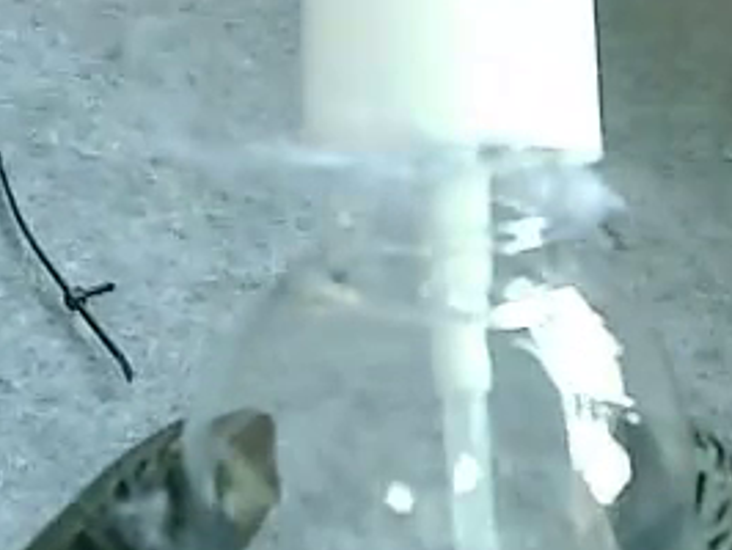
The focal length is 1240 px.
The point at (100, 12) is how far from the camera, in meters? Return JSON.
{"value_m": 0.464}
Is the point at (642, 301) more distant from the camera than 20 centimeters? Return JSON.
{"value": true}
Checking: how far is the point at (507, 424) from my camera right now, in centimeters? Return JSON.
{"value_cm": 8.7}
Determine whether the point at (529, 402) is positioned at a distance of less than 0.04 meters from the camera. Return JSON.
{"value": false}
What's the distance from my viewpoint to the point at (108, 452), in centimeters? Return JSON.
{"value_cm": 30.3}
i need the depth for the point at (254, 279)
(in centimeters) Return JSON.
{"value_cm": 35.7}
